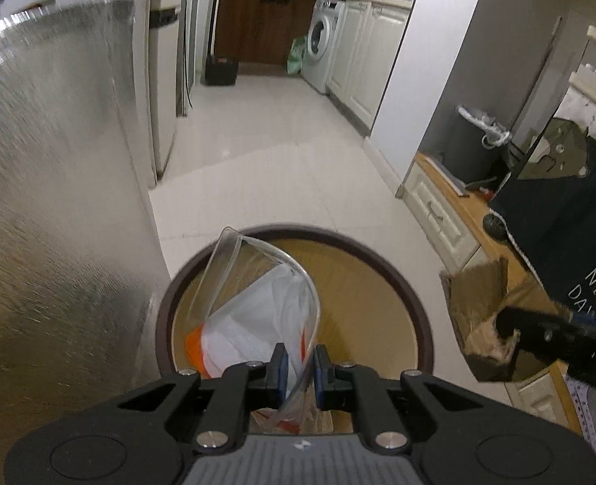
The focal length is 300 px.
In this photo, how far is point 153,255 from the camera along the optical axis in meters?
0.45

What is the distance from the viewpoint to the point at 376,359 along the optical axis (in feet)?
1.08

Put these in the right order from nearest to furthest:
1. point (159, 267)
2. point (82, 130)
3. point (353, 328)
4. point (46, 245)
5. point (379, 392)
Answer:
1. point (379, 392)
2. point (46, 245)
3. point (82, 130)
4. point (353, 328)
5. point (159, 267)

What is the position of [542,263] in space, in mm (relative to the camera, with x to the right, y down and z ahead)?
(754, 35, 711)

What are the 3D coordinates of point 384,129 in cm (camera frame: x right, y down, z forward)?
(43.5, -58.5, 143.0)

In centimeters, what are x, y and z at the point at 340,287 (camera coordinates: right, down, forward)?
(5.1, 5.4, 36.3)

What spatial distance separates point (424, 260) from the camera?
109.5cm

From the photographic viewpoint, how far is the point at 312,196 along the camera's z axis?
1237 mm

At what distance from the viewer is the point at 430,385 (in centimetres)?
8.0

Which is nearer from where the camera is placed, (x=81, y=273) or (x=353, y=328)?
(x=81, y=273)

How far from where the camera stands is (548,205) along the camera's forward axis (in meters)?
0.69

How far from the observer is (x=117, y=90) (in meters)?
0.28

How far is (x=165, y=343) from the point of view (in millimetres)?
214

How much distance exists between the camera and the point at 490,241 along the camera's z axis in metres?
0.86

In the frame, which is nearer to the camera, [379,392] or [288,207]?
[379,392]

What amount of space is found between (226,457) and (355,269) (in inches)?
11.75

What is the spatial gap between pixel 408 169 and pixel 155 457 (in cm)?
137.2

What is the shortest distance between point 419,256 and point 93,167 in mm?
1096

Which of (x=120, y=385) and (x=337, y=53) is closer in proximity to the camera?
(x=120, y=385)

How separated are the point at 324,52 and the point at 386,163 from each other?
1.30m

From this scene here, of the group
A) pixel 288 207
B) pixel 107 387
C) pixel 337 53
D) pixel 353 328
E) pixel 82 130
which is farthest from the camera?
pixel 337 53

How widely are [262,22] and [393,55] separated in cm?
171.3

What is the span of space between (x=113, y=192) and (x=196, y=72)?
7.786 ft
